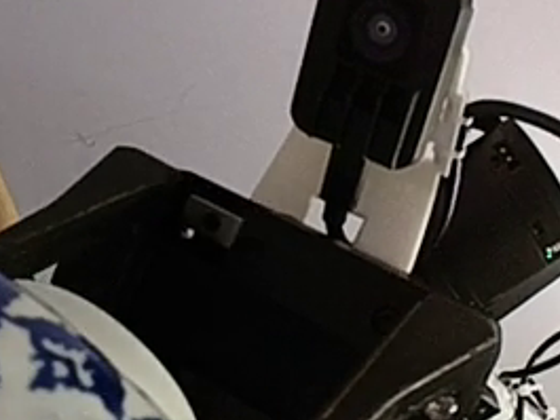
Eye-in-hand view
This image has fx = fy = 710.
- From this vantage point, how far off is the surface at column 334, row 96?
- ~183 millimeters.
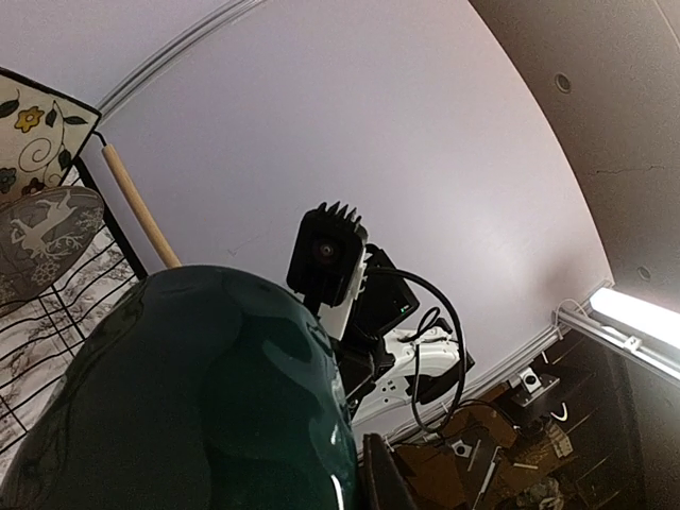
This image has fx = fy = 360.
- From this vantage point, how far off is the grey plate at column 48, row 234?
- ~298 millimeters.
